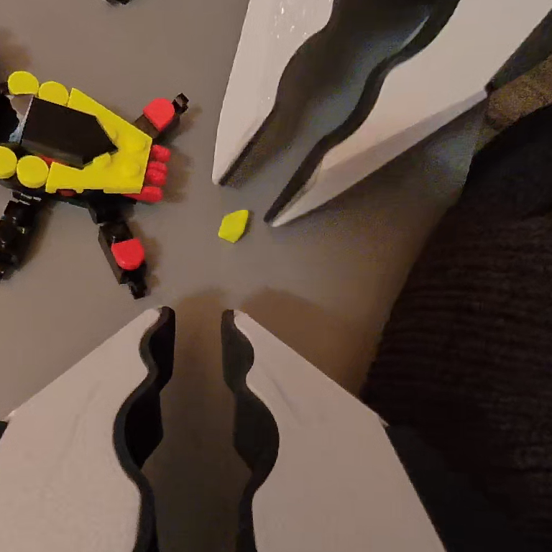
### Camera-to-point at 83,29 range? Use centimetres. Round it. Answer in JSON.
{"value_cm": 19}

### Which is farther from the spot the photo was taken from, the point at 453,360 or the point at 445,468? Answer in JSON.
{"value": "point at 453,360"}

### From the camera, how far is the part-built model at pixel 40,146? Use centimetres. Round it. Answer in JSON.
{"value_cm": 15}

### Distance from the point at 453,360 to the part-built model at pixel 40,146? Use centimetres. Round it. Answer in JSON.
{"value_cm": 12}

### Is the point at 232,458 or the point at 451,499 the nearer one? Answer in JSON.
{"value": "point at 451,499"}

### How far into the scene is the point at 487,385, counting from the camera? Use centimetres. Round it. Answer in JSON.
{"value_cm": 16}

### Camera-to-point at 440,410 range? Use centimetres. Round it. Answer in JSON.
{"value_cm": 16}

